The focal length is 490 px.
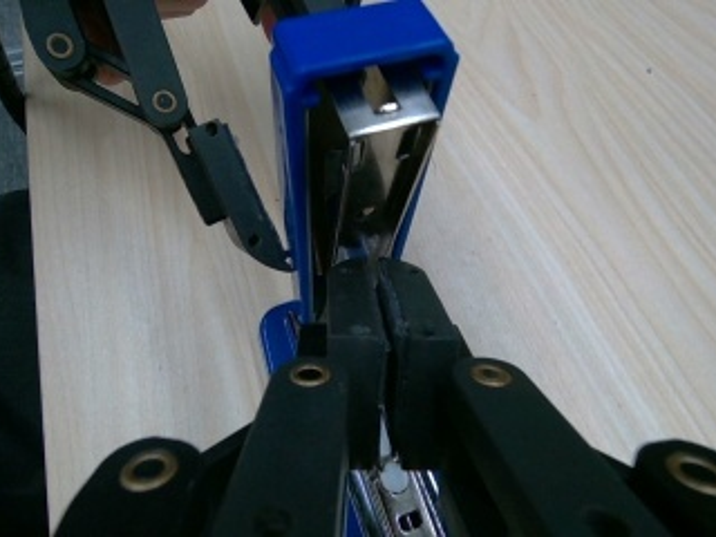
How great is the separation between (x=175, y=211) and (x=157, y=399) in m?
0.080

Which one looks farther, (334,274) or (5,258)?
(5,258)

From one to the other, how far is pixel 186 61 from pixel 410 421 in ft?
0.766

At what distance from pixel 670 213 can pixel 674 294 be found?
40mm

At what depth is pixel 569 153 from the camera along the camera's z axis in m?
0.232

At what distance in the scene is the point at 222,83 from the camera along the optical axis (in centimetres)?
24.0

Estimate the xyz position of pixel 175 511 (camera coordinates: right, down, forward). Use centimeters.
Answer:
(-2.0, 2.6, 5.1)

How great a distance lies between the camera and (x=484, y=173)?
224 millimetres

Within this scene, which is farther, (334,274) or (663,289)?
(663,289)

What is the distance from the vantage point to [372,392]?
7.7 centimetres

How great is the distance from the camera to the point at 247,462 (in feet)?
0.177

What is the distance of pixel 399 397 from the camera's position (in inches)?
3.06

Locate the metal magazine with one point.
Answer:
(377, 144)

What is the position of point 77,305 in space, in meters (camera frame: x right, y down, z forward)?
(-0.111, 0.015, 0.185)

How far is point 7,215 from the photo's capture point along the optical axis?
222 millimetres

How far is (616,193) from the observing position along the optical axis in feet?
0.731

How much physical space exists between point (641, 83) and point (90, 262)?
0.276 meters

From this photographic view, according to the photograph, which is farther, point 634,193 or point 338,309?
point 634,193
